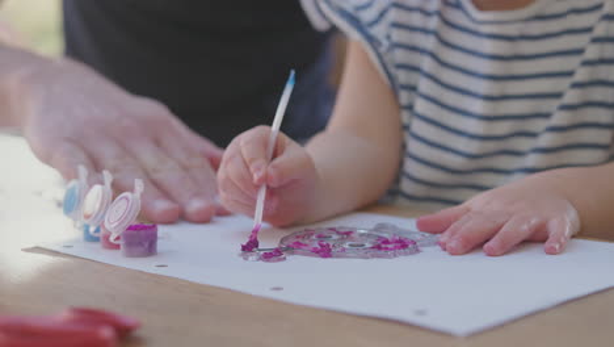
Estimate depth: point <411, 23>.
1.115 m.
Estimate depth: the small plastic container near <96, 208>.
0.795 m.
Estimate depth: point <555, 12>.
1.060 m.
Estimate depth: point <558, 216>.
0.817 m.
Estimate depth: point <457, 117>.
1.105 m.
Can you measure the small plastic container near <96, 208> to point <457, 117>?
0.443 m.
